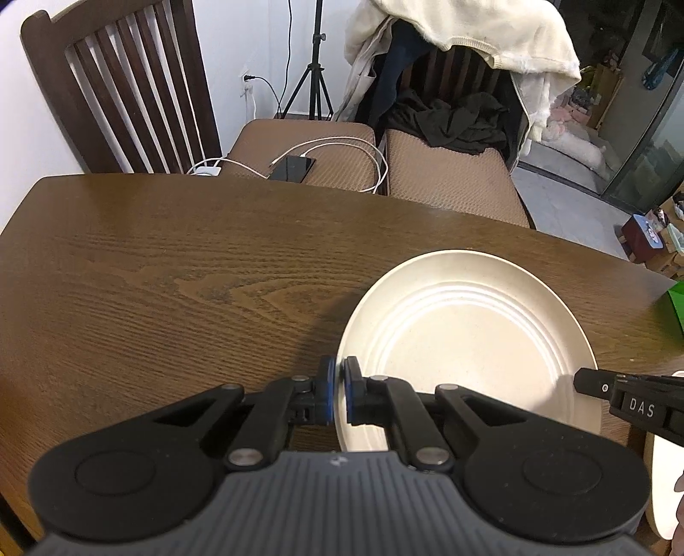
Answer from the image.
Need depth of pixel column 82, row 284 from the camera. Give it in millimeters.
212
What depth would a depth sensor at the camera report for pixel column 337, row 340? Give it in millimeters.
215
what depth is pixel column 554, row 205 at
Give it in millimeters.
1523
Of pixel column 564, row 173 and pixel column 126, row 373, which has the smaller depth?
pixel column 126, row 373
